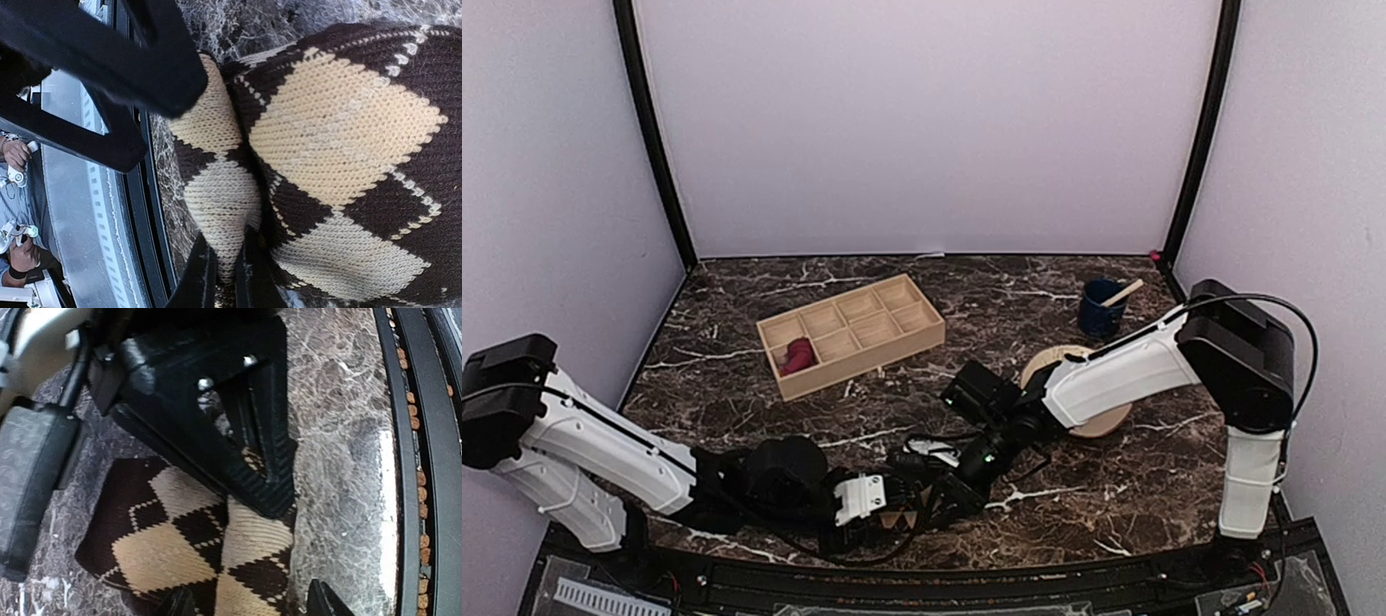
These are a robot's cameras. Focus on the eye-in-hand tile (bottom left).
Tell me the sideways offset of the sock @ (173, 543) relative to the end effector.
Left by 3.3 cm
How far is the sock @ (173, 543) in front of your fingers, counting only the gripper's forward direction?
3.2 cm
